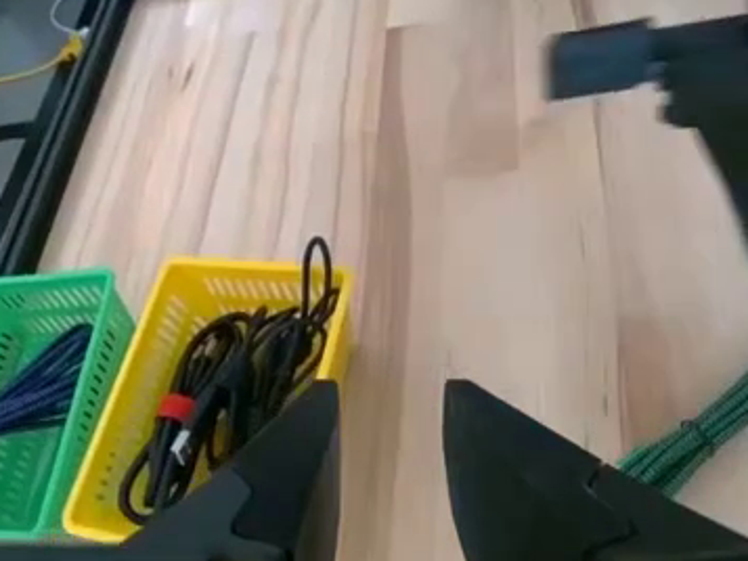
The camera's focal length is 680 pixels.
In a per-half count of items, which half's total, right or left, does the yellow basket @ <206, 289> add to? left
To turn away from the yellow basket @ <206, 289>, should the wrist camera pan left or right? right
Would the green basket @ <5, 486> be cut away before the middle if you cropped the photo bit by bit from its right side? no
